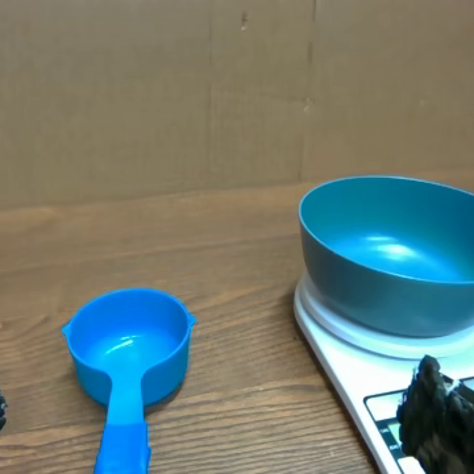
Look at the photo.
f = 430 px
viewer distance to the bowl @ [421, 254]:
0.388 m
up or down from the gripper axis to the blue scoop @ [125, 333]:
down
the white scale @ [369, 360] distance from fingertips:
0.245 m
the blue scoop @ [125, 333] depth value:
0.344 m
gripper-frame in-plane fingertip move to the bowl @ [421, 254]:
0.193 m to the right; 0.112 m down
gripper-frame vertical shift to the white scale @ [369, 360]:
0.141 m down
